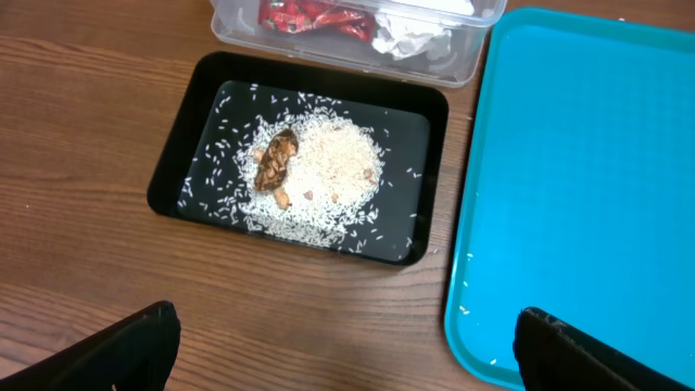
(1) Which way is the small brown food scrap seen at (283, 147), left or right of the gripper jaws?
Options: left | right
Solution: left
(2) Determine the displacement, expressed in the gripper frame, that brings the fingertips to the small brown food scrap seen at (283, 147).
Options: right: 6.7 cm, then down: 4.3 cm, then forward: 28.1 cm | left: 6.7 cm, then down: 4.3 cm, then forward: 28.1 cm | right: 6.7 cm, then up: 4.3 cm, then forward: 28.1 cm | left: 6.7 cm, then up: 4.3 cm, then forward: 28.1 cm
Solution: left: 6.7 cm, then down: 4.3 cm, then forward: 28.1 cm
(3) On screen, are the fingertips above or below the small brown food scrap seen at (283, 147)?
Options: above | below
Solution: below
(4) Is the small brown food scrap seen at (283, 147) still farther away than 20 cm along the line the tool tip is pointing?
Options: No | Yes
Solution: Yes
